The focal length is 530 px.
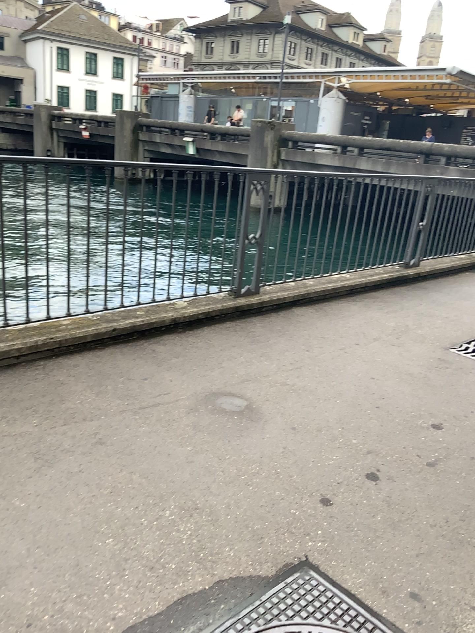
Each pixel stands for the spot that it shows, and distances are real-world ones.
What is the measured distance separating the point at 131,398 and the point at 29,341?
0.78 m

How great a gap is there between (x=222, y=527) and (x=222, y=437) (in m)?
0.60

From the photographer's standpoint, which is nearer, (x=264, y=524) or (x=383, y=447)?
(x=264, y=524)

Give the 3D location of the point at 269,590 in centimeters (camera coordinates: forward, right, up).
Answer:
(167, 10, -89)

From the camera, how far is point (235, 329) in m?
3.90

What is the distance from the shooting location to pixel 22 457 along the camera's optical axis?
2.19 metres

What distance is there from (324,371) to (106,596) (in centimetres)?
206

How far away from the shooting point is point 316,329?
4059 mm

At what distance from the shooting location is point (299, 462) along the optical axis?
2.36 metres

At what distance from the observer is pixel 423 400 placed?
121 inches

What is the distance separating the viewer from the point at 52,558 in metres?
1.71

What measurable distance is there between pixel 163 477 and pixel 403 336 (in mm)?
2571

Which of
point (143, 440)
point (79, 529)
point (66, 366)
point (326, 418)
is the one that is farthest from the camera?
point (66, 366)

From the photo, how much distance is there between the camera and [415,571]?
5.88 feet

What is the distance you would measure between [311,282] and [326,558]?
3230 millimetres

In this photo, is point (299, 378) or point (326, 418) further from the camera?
point (299, 378)

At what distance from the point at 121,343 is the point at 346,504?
1.86 meters

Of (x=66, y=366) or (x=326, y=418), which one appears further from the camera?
(x=66, y=366)

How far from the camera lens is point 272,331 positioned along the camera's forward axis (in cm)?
392

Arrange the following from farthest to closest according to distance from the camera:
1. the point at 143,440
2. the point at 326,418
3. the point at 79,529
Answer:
the point at 326,418, the point at 143,440, the point at 79,529

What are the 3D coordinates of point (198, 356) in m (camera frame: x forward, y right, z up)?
(3.37, -0.25, -0.30)

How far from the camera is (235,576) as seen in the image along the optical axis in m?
1.71

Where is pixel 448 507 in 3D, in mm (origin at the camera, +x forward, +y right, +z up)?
(2133, 854, -798)
